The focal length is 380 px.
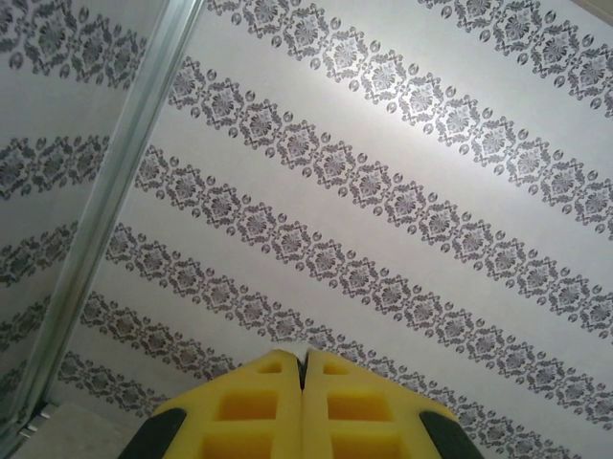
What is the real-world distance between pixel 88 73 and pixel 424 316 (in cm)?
56.2

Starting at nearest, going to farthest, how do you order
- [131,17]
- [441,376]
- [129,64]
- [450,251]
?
[131,17]
[129,64]
[450,251]
[441,376]

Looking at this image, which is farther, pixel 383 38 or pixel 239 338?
pixel 239 338

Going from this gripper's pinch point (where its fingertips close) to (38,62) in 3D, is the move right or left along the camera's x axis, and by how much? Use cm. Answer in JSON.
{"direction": "left", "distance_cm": 23.1}

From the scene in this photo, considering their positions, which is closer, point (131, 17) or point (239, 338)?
point (131, 17)

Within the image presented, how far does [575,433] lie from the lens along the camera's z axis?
0.646 meters

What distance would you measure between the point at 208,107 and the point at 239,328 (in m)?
0.351

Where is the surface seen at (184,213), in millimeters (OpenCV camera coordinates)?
(-177, -29, 576)

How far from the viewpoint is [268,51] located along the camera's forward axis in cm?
50.5

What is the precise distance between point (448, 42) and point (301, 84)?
0.661 feet

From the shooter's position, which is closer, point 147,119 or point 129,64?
point 129,64

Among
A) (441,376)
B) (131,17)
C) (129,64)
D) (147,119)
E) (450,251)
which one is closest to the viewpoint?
(131,17)

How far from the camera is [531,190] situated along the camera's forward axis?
21.28 inches

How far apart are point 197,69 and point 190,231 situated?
0.236 m

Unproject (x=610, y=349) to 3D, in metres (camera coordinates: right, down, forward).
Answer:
(0.500, 0.188, 0.600)

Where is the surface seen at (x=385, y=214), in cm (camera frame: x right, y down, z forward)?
(12.7, -2.7, 56.1)

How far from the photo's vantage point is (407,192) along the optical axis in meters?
0.550

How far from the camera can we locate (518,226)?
55.6 cm

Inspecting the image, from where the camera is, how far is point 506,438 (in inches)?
25.87

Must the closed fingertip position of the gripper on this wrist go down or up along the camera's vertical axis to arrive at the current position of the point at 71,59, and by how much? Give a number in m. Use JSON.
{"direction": "up", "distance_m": 0.203}

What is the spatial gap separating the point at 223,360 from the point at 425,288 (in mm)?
359

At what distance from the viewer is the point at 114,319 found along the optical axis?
0.635 metres

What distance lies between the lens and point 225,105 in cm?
52.8

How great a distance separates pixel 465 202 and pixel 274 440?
55.6cm

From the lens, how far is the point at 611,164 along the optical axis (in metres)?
0.525

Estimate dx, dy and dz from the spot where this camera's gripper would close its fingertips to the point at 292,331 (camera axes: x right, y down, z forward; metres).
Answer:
(-0.013, 0.129, 0.530)

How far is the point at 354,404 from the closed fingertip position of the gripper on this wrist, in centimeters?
2.4
